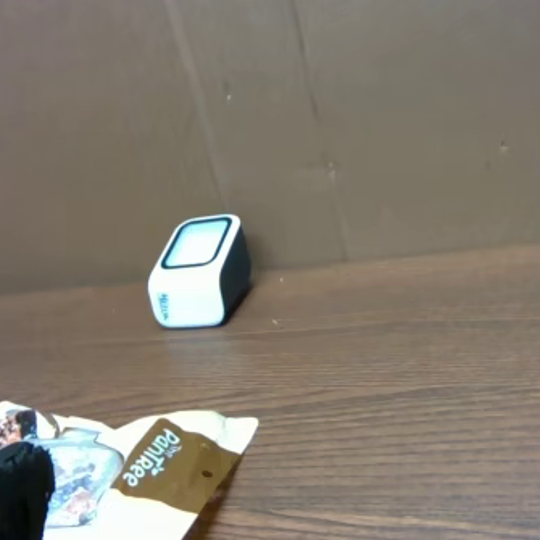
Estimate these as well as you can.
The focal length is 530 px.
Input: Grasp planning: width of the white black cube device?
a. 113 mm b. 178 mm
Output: a
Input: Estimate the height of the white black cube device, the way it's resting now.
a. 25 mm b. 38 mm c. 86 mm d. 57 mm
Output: c
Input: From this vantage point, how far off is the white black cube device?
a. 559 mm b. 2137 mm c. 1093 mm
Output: a
